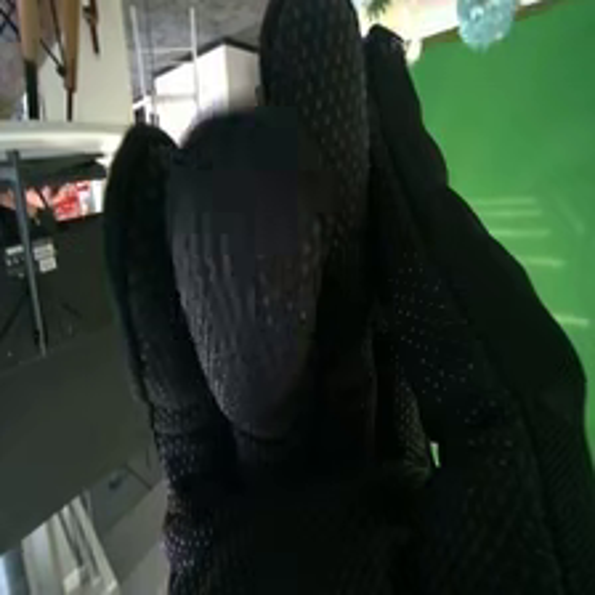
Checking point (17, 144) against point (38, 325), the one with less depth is point (17, 144).
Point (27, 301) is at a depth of 0.622m.
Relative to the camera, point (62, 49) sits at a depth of 0.760m.
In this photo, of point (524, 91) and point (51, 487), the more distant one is point (524, 91).
